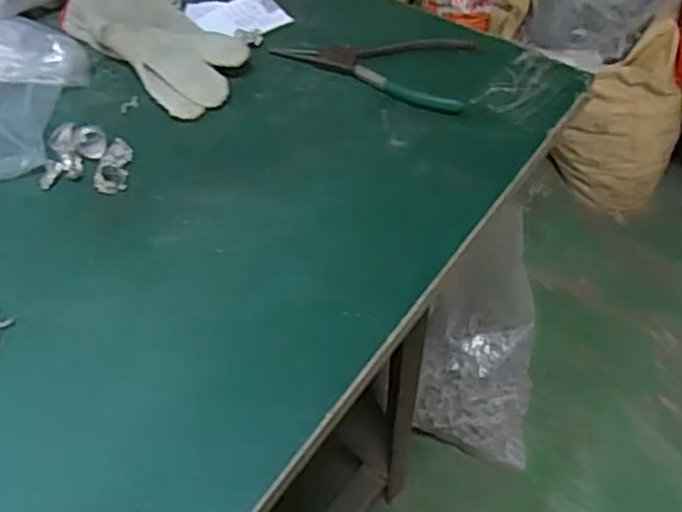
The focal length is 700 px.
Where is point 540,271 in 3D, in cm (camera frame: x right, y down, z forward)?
(40.3, 3.2, 141.3)

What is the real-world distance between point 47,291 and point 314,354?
18.6 cm

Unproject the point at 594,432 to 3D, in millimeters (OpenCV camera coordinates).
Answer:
(414, 289, 1147)

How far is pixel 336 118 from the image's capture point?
1.808 feet

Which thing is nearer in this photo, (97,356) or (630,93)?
(97,356)

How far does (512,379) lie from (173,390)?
0.76 meters

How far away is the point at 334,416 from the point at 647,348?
0.96m

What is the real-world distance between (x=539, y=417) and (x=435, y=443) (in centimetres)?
23.2

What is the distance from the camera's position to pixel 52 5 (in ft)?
2.13

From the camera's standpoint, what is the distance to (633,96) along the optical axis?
4.242ft

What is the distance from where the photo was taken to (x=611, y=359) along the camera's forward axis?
1.24 meters

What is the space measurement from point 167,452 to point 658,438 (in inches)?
37.92

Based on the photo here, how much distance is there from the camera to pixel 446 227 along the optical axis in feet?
1.57

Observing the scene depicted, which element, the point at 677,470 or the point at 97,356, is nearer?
the point at 97,356

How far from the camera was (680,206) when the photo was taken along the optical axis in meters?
1.42

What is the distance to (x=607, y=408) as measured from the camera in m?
1.17

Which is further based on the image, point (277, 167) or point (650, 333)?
point (650, 333)

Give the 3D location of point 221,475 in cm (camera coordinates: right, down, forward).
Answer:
(-6.6, 12.2, 38.9)

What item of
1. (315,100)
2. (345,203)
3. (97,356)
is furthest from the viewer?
(315,100)

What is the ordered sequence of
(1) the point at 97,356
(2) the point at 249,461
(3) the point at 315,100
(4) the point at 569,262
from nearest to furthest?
(2) the point at 249,461, (1) the point at 97,356, (3) the point at 315,100, (4) the point at 569,262

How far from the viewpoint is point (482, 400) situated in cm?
106.3

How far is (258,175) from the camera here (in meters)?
0.53

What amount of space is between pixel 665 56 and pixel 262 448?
1158mm
